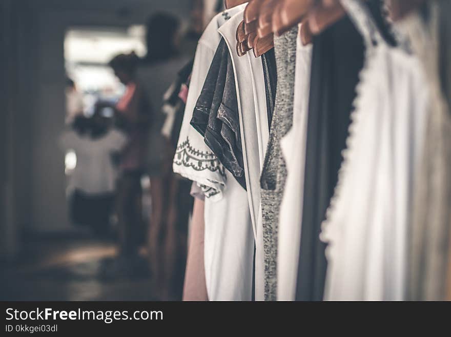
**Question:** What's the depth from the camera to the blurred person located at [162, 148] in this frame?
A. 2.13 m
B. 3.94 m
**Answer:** B.

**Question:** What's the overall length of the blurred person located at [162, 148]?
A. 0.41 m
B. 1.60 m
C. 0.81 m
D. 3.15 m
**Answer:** B.

